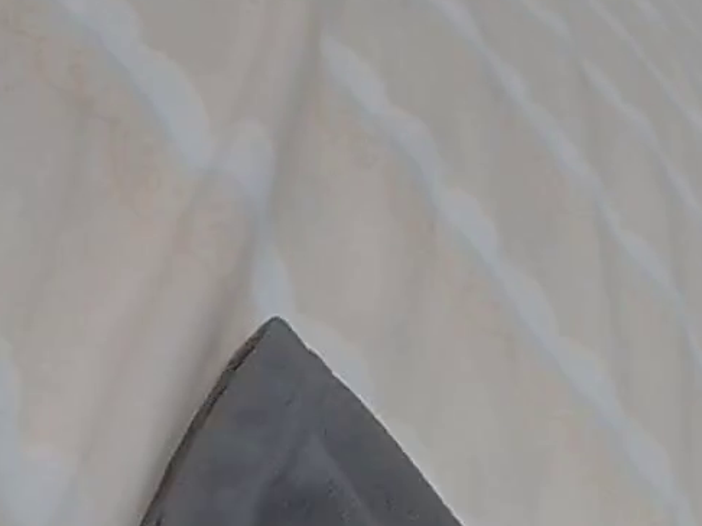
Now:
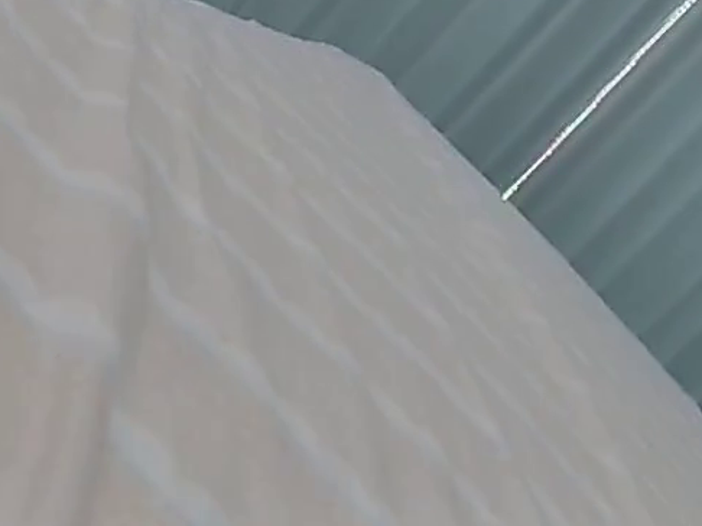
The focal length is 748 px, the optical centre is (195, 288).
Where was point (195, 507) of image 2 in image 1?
[406, 132]
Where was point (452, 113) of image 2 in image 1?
out of view
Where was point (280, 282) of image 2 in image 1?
out of view
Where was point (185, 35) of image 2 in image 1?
out of view
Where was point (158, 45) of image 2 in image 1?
out of view
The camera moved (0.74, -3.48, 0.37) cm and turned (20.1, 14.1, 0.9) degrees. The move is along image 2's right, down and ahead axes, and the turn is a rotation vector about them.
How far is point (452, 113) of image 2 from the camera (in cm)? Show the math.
Same point in image 1: out of view, so can't triangulate
Depth ≈ 150.2 cm
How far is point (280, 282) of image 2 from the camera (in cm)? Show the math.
Same point in image 1: out of view, so can't triangulate
Depth ≈ 37.7 cm
